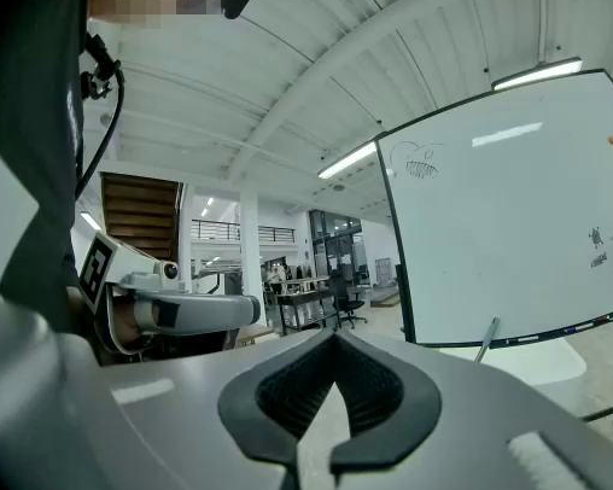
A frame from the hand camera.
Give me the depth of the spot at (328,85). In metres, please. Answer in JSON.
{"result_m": 1.39}

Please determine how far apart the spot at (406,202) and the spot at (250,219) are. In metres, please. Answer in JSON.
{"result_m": 2.58}

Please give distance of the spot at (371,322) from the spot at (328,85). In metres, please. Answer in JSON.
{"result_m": 3.76}

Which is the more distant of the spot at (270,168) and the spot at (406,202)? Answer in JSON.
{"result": "spot at (270,168)"}

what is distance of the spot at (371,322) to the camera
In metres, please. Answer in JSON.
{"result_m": 3.27}

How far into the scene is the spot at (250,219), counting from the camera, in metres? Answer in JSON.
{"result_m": 2.85}

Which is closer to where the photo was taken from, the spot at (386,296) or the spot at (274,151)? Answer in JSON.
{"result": "spot at (274,151)"}

